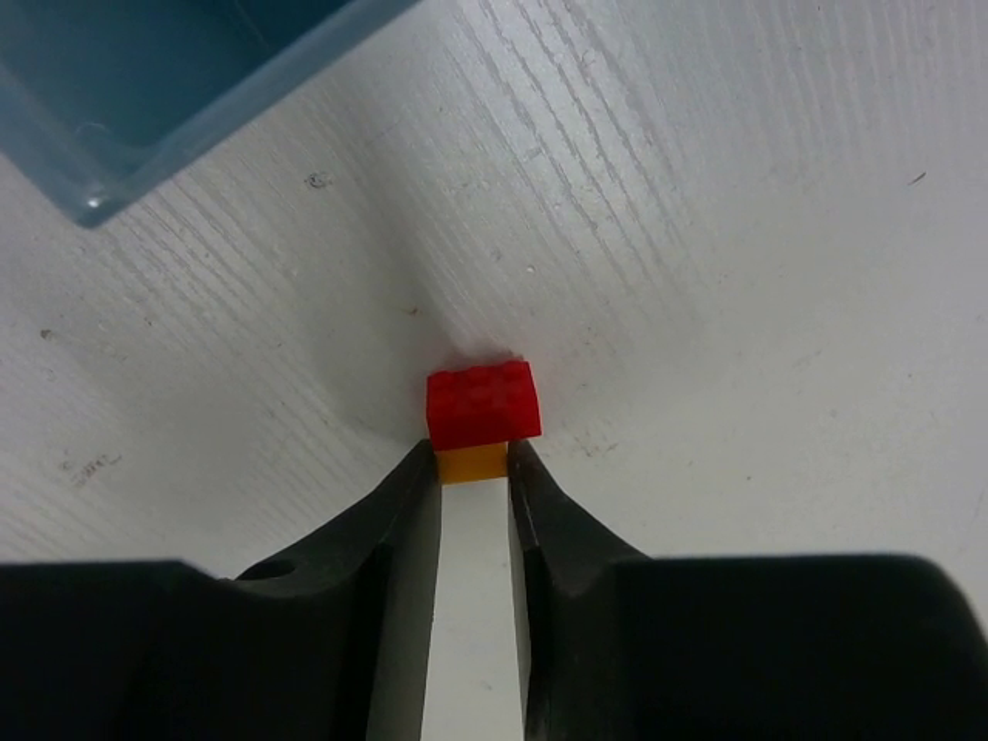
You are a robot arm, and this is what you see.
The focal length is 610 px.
<question>The light blue bin at (141, 79) vs. the red lego at (485, 405): which is farther from the gripper fingertips?
A) the light blue bin B) the red lego</question>
<answer>A) the light blue bin</answer>
<question>If you start at the orange lego at (474, 466) and move toward the light blue bin at (141, 79) in the picture, do you go down or up?
A) down B) up</question>
<answer>B) up</answer>
<question>Which way, left or right, should the orange lego at (474, 466) be dragged across the image to reach the light blue bin at (141, 79)?
A) right B) left</question>
<answer>B) left</answer>
